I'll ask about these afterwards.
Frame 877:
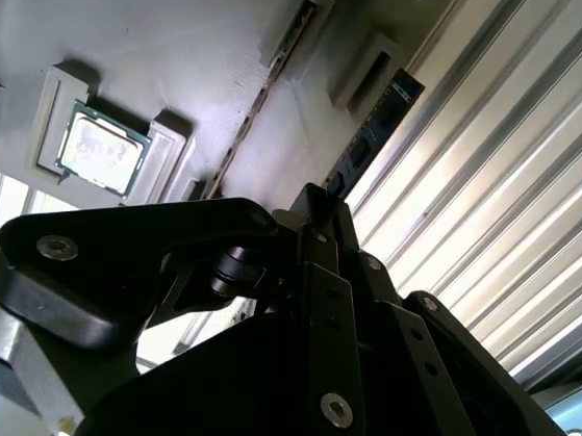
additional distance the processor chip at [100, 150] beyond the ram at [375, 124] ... 6.3 centimeters
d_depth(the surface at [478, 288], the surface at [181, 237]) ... 16.3 centimeters
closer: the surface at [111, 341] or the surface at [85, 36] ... the surface at [111, 341]
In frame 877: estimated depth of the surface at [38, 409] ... 6.9 centimeters
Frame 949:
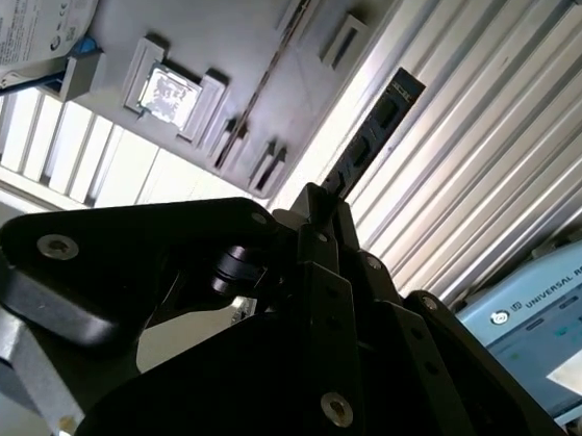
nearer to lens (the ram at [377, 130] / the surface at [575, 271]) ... the ram at [377, 130]
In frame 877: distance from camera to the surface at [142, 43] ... 18.9 centimeters
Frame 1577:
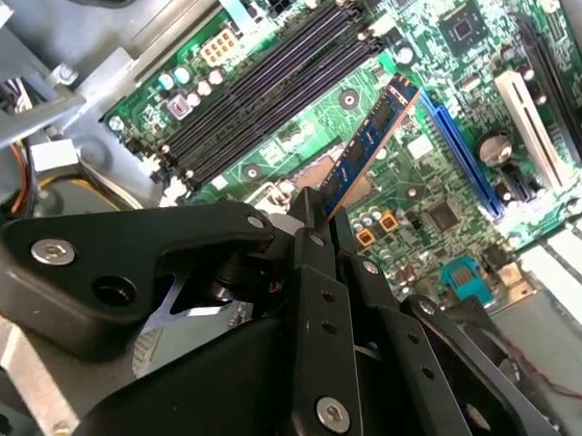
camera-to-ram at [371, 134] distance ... 14.7 centimeters
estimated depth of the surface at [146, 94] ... 24.3 centimeters
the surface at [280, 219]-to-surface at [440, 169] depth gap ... 13.3 centimeters
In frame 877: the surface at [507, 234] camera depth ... 23.6 centimeters
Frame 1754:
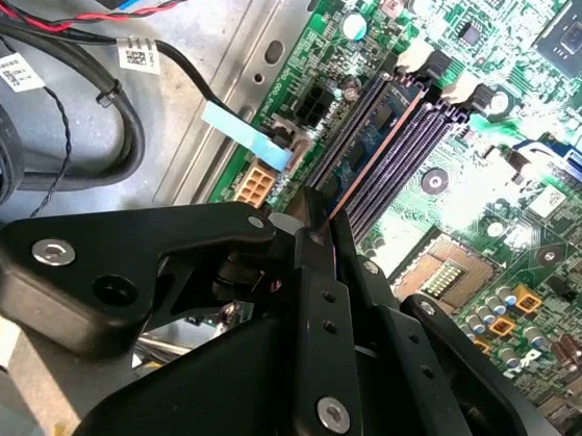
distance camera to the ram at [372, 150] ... 16.4 centimeters
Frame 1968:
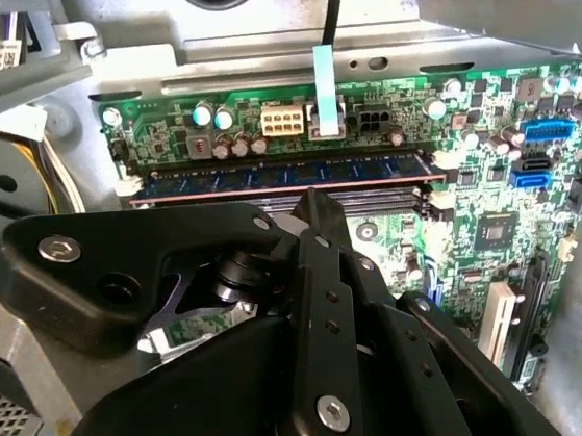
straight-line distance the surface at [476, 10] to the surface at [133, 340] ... 13.2 centimeters
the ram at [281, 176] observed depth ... 18.4 centimeters
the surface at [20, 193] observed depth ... 22.4 centimeters
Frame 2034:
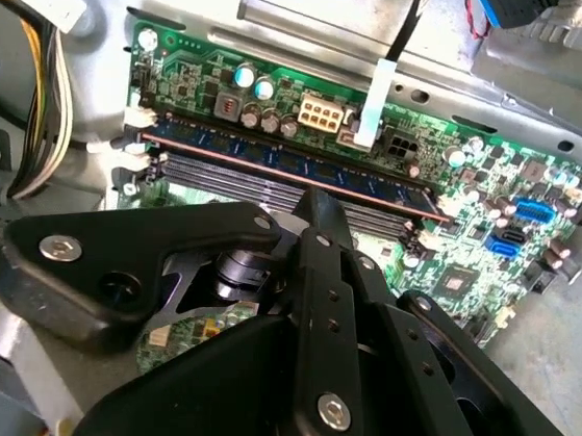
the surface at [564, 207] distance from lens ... 21.0 centimeters
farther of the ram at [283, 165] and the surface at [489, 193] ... the surface at [489, 193]
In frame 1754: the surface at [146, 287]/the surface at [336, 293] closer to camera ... the surface at [146, 287]
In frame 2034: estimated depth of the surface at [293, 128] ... 18.4 centimeters
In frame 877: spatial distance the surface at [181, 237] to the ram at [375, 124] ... 7.8 centimeters
